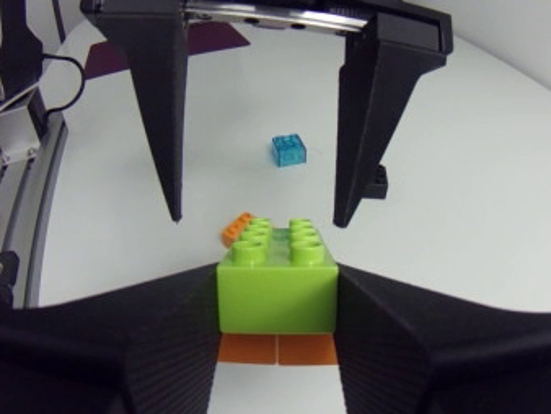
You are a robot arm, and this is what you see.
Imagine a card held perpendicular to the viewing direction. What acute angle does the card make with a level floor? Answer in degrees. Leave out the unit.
46
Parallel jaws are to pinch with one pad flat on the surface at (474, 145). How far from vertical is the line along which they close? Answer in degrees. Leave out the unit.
0
